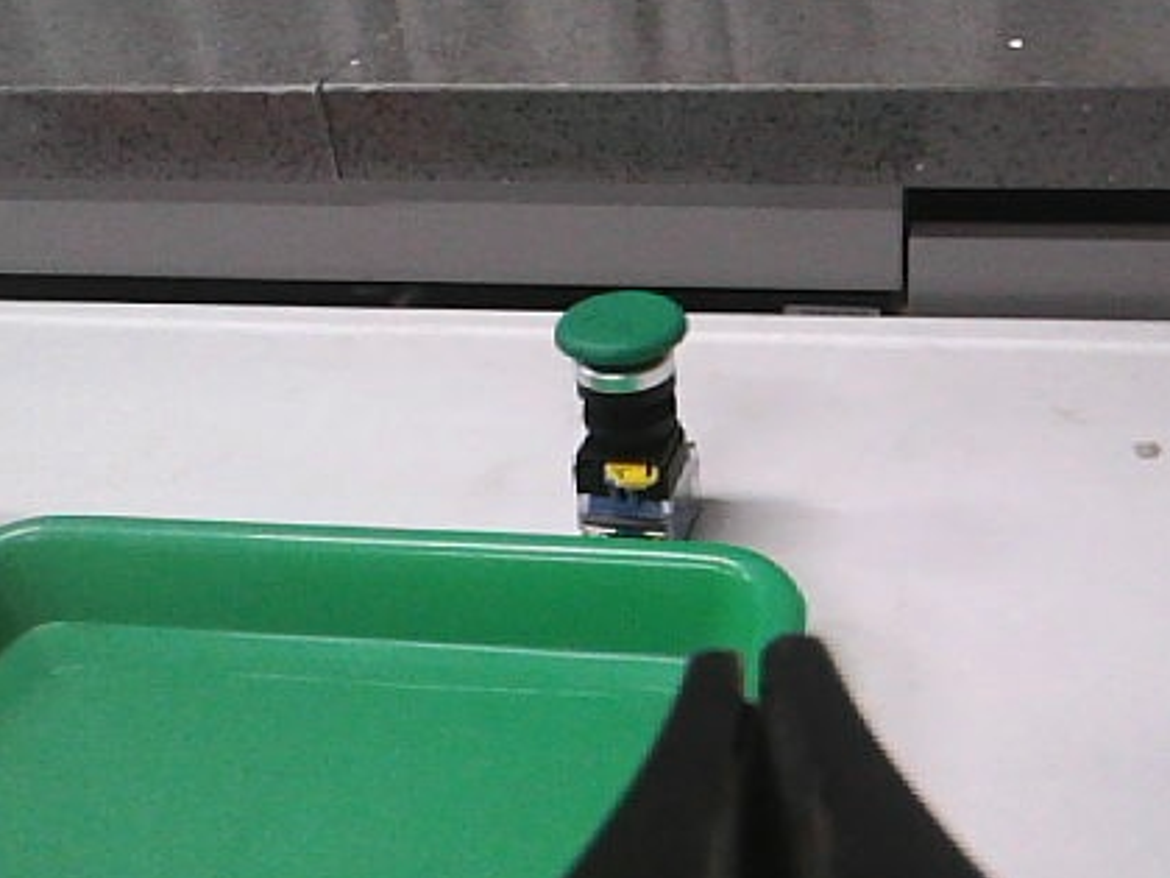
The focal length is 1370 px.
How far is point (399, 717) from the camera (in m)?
0.365
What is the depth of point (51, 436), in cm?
50.7
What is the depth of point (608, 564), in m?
0.378
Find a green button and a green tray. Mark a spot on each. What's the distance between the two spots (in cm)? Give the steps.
Green button: pixel (619, 330), depth ~ 38.8 cm
Green tray: pixel (224, 790), depth ~ 34.6 cm
Gap across the image ~ 15.0 cm
Depth gap = 38.8 - 34.6 = 4.2 cm
Distance = sqrt(gap across the image**2 + depth gap**2) = sqrt(15.0**2 + 4.2**2) = 15.6 cm
